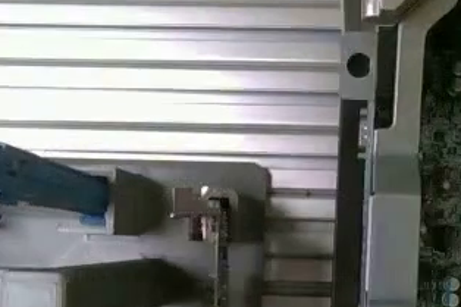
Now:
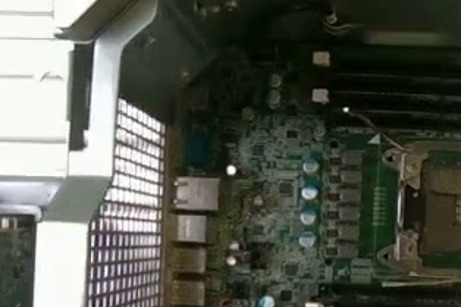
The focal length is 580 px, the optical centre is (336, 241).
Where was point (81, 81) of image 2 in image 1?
[382, 62]
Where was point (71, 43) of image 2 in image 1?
[373, 26]
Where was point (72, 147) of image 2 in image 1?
[378, 125]
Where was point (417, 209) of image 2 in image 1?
out of view
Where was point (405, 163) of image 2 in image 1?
out of view
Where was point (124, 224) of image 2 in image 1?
hidden
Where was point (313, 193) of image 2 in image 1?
out of view
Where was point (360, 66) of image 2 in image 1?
out of view
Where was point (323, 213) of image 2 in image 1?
out of view
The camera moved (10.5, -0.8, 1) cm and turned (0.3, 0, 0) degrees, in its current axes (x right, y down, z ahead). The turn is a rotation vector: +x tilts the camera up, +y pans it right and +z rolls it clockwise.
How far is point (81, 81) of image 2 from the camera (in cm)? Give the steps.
Match in image 1: (382, 62)
Lens distortion: small
Corrected for the turn = (382, 62) rotated by (-0.3, 0, 0) degrees = (382, 65)
Disparity in x = 382 − 81 = 301 px
Pixels from centre = 382 − 336 = 46 px
Depth = (focal length × move right − pixels from centre × move ahead) / disparity = (580 × 10.5 − 46 × 1) / 301 = (6090 − 46) / 301 = 6044 / 301 = 20.1 cm
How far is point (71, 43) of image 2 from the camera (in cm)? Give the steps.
Match in image 1: (373, 26)
Lens distortion: small
Corrected for the turn = (373, 26) rotated by (-0.3, 0, 0) degrees = (373, 29)
Disparity in x = 373 − 71 = 302 px
Pixels from centre = 373 − 336 = 37 px
Depth = (focal length × move right − pixels from centre × move ahead) / disparity = (580 × 10.5 − 37 × 1) / 302 = (6090 − 37) / 302 = 6053 / 302 = 20.0 cm
